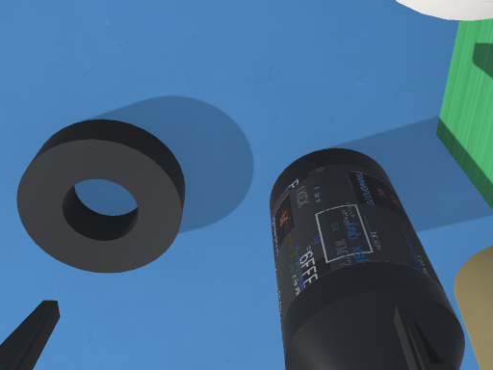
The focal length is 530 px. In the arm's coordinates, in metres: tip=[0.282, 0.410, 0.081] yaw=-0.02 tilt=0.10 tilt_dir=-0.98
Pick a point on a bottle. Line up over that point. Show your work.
Bottle: pixel (350, 267)
Where the gripper would land: (230, 142)
Gap right in the image: about 0.039 m
Gap up in the image: about -0.005 m
Image right, in the arm's axes = (cos(yaw), sin(yaw)) = (cos(-0.02), sin(-0.02)) = (1.000, -0.020)
Image up, in the arm's axes = (-sin(yaw), cos(yaw)) = (0.020, 1.000)
Move = gap right * image right + gap up * image up = 0.039 * (1.000, -0.020) + (-0.005) * (0.020, 1.000) = (0.039, -0.006) m
Goal = tip + move = (0.282, 0.410) + (0.039, -0.006) = (0.321, 0.404) m
Distance to move = sqrt(0.039^2 + (-0.006)^2) = 0.039 m
Already lined up (within 0.02 m)? 0.039 >= 0.02, so no
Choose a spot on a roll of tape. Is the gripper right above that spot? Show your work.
Roll of tape: pixel (88, 227)
Where the gripper would land: (230, 142)
Gap right in the image: about -0.064 m
Gap up in the image: about -0.036 m
Image right, in the arm's axes = (cos(yaw), sin(yaw)) = (cos(-0.02), sin(-0.02)) = (1.000, -0.020)
Image up, in the arm's axes = (-sin(yaw), cos(yaw)) = (0.020, 1.000)
Move = gap right * image right + gap up * image up = -0.064 * (1.000, -0.020) + (-0.036) * (0.020, 1.000) = (-0.065, -0.035) m
Goal = tip + move = (0.282, 0.410) + (-0.065, -0.035) = (0.217, 0.375) m
Distance to move = sqrt((-0.065)^2 + (-0.035)^2) = 0.074 m
Lined up (within 0.02 m)? 0.074 >= 0.02, so no
